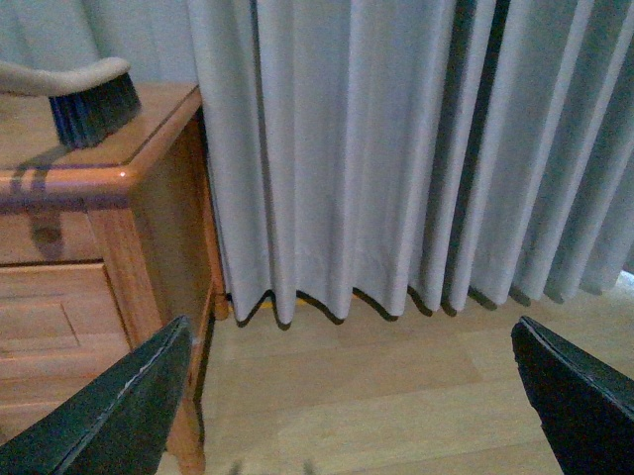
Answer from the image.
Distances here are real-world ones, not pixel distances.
Question: Can you measure pixel (22, 359) to pixel (452, 250)?
Answer: roughly 31.6 inches

Question: Can you measure the brush seen at (89, 98) to pixel (304, 140)?
Answer: roughly 15.2 inches

Question: Can you measure pixel (355, 242) to pixel (273, 57)?
Answer: roughly 15.0 inches

